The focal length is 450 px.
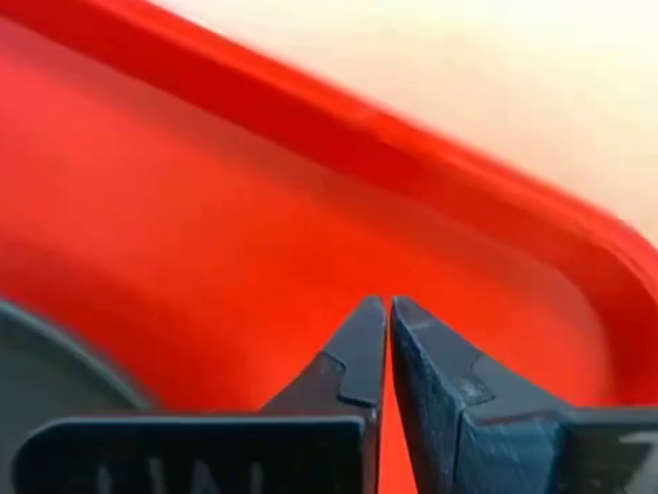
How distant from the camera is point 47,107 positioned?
0.575 feet

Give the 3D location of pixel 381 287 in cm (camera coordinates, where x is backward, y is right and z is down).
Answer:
(-17.4, 2.1, 1.6)

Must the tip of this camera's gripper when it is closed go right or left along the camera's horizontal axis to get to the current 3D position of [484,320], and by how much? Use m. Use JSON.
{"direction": "right", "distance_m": 0.045}

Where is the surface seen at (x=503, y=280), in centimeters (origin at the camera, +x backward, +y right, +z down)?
(-17.4, 7.0, 1.3)

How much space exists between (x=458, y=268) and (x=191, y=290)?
10.4 cm

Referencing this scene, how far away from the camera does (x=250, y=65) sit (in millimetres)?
157

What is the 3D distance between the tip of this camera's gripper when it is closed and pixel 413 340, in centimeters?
2.8

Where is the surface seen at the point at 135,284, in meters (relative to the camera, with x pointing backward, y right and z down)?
(-0.175, -0.074, 0.014)

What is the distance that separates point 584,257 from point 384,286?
0.255 ft

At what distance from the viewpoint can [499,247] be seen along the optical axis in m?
0.175

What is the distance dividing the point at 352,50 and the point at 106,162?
0.345 feet

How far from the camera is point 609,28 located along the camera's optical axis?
17.0 cm

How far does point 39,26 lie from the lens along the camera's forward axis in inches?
6.79

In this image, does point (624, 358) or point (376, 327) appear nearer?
point (376, 327)

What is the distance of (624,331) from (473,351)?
0.135 meters

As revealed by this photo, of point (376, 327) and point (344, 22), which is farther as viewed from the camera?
point (344, 22)

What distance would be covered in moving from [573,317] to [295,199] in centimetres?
12.1

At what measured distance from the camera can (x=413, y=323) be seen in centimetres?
8.7

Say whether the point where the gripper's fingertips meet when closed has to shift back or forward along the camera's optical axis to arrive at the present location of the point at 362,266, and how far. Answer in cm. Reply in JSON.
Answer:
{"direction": "forward", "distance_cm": 6.6}

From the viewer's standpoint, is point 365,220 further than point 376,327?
Yes

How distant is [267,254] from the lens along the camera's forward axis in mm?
175

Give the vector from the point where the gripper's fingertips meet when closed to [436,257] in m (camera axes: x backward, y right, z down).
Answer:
(-0.066, 0.026, -0.014)

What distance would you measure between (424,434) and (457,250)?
109 mm

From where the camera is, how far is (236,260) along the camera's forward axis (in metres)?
0.175

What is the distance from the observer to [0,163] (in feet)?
0.575
